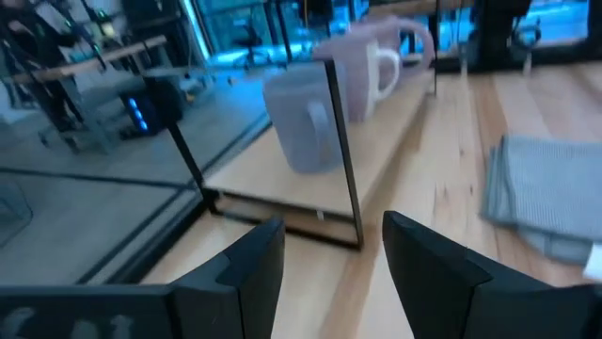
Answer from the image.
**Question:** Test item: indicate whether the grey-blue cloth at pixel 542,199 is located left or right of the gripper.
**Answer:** Right

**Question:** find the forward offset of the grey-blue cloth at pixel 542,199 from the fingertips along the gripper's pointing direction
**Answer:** Roughly 15.8 centimeters

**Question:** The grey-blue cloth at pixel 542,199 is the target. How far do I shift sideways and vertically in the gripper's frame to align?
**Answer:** 21.0 centimeters right; 6.3 centimeters down

